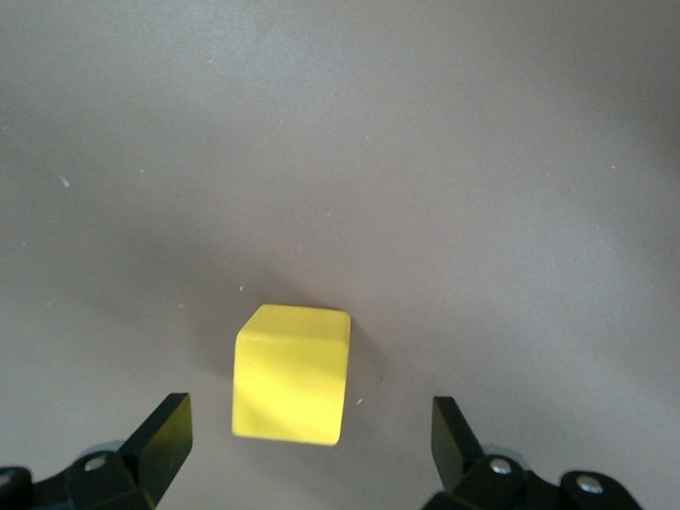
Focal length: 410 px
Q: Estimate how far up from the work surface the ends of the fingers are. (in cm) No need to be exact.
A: 6 cm
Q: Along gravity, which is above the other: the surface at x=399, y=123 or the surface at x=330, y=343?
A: the surface at x=330, y=343
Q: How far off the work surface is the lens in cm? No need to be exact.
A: 22 cm
